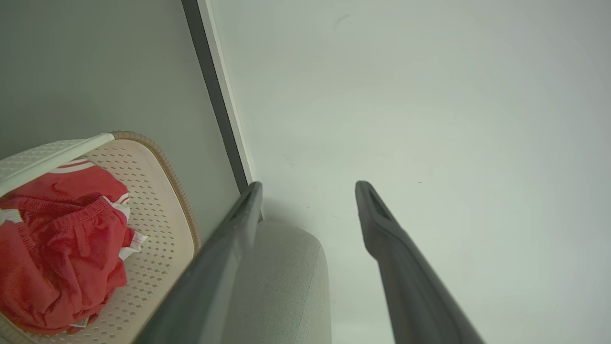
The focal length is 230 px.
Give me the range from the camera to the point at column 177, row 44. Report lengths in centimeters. 51.4 cm
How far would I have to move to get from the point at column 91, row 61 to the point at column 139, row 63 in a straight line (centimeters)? 9.0 cm
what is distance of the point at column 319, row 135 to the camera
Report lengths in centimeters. 63.9 cm
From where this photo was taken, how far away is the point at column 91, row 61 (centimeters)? 35.4 cm
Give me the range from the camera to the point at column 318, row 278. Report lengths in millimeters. 679 mm
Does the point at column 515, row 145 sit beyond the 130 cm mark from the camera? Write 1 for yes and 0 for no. 0
